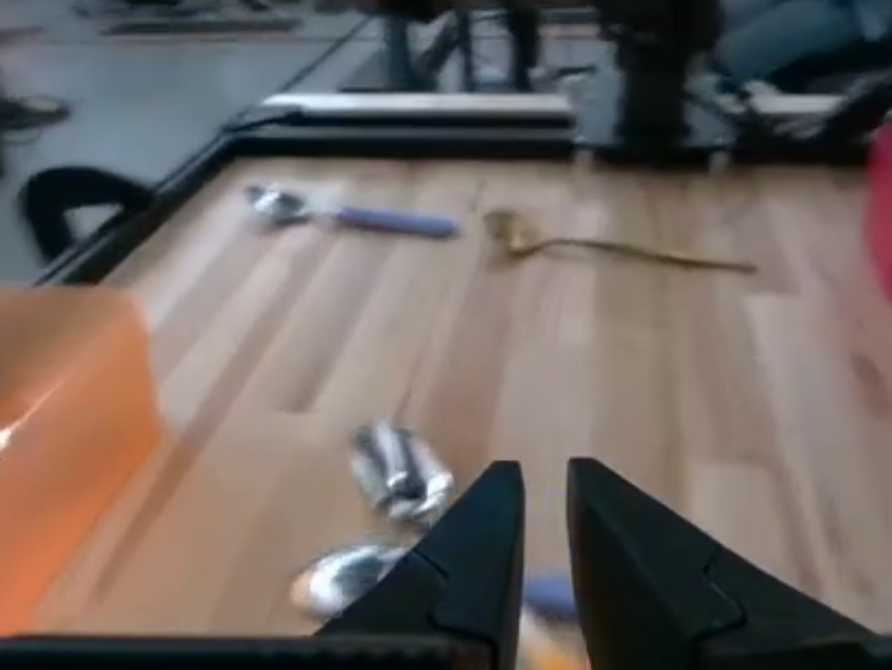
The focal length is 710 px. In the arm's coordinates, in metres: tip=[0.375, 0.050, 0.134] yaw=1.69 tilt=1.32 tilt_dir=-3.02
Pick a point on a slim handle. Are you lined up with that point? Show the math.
Slim handle: pixel (363, 219)
Where the gripper would land, going straight down: below the picture
Offset right in the picture ~ -0.105 m
Offset up in the picture ~ 0.405 m
Picture right, in the arm's axes = (cos(yaw), sin(yaw)) = (cos(1.69), sin(1.69)) = (-0.119, 0.993)
Picture up, in the arm's axes = (-sin(yaw), cos(yaw)) = (-0.993, -0.119)
Move = offset right * picture right + offset up * picture up = -0.105 * (-0.119, 0.993) + 0.405 * (-0.993, -0.119) = (-0.390, -0.152) m
Target = tip + move = (0.375, 0.050) + (-0.390, -0.152) = (-0.015, -0.102) m
Length of the move = sqrt((-0.390)**2 + (-0.152)**2) = 0.419 m
Lined up (within 0.02 m)? 0.419 >= 0.02, so no
